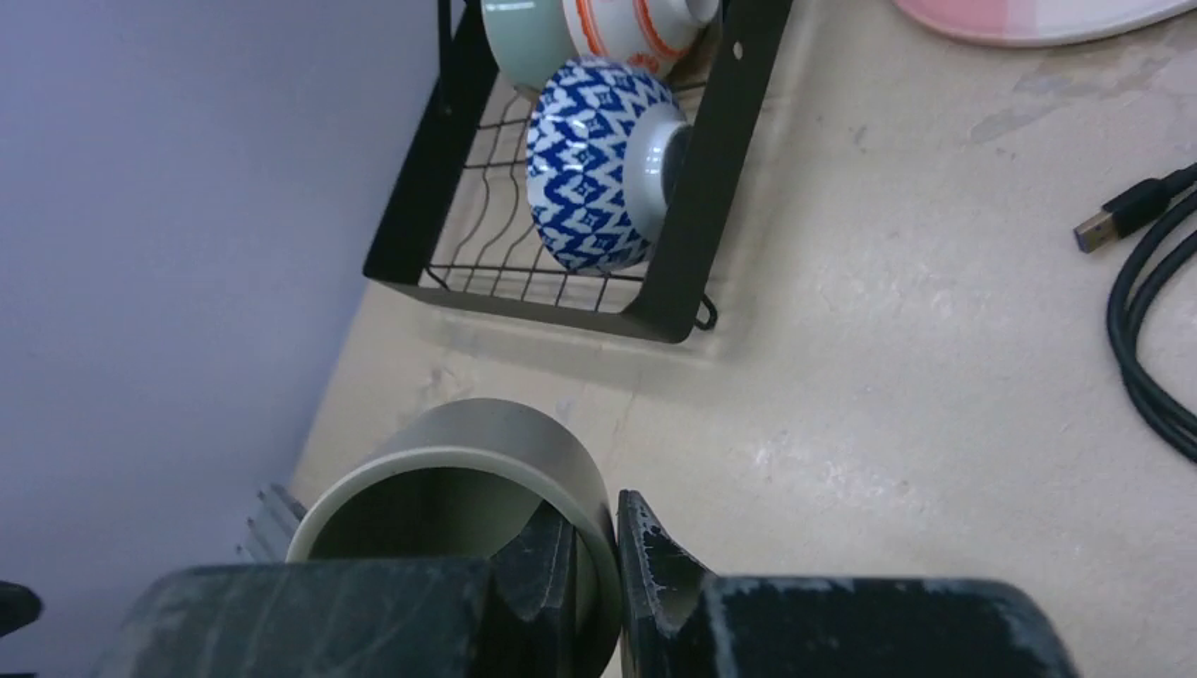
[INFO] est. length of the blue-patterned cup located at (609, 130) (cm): 10.4
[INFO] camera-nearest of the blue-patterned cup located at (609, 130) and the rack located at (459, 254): blue-patterned cup
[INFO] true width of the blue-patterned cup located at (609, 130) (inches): 2.8
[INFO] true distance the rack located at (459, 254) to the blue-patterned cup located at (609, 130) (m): 0.254
